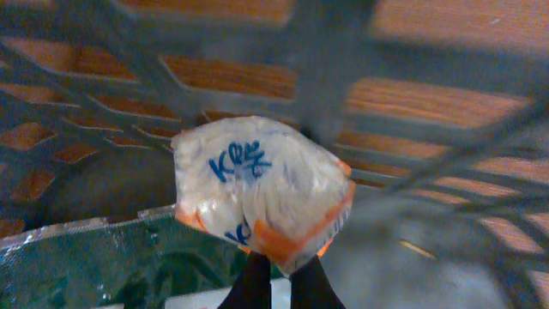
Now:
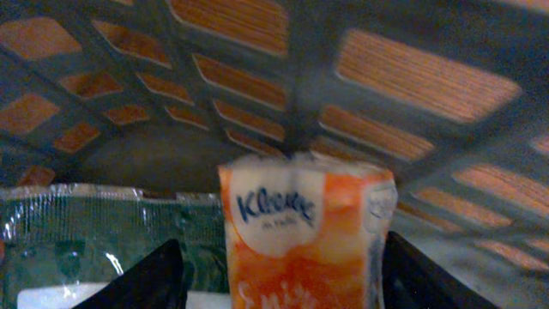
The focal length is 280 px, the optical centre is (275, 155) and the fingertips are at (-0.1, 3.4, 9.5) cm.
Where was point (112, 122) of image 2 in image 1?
[64, 163]
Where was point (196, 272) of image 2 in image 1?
[173, 279]
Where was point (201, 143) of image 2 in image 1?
[153, 161]
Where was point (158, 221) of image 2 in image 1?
[129, 242]
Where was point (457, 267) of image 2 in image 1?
[406, 221]
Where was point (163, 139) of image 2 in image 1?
[117, 166]
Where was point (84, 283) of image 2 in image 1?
out of view
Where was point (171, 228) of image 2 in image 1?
[142, 245]
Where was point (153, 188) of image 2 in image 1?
[118, 213]
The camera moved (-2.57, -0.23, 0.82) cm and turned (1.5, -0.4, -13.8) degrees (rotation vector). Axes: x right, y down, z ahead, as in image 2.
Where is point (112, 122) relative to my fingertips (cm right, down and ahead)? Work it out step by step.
In image 1: (64, 163)
Lens distortion: small
With the camera's turn undone = (64, 163) rotated by (-1.5, 0.4, 13.8) degrees = (71, 120)
Parallax in x = 71 - 112 = -41 px
Pixels from centre = 71 - 275 = -204 px
Depth = (focal length * move right - pixels from centre * move ahead) / parallax = (280 * (-2.57) - (-204) * 0.82) / (-41) = (-719.6 - (-167.28)) / (-41) = -552.32 / (-41) = 13.5 cm
Right of the camera = (x - centre x) * depth / focal length = (112 - 275) * 13.5 / 280 = -7.9 cm
Down from the camera = (y - centre y) * depth / focal length = (122 - 155) * 13.5 / 280 = -1.6 cm
From the fingertips = (right, down, depth) - fingertips = (-7.9, -1.6, 13.5) - (-0.1, 3.4, 9.5) = (-7.8, -5.0, 4.0) cm
Would the fingertips close on that exact spot? no
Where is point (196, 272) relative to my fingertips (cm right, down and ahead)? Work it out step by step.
In image 1: (173, 279)
Lens distortion: small
With the camera's turn undone = (173, 279) rotated by (-1.5, 0.4, 13.8) degrees = (146, 259)
Parallax in x = 146 - 196 = -50 px
Pixels from centre = 146 - 275 = -129 px
Depth = (focal length * move right - pixels from centre * move ahead) / parallax = (280 * (-2.57) - (-129) * 0.82) / (-50) = (-719.6 - (-105.78)) / (-50) = -613.82 / (-50) = 12.3 cm
Right of the camera = (x - centre x) * depth / focal length = (196 - 275) * 12.3 / 280 = -3.5 cm
Down from the camera = (y - centre y) * depth / focal length = (272 - 155) * 12.3 / 280 = 5.1 cm
From the fingertips = (right, down, depth) - fingertips = (-3.5, 5.1, 12.3) - (-0.1, 3.4, 9.5) = (-3.4, 1.7, 2.8) cm
Would the fingertips close on that exact spot? no
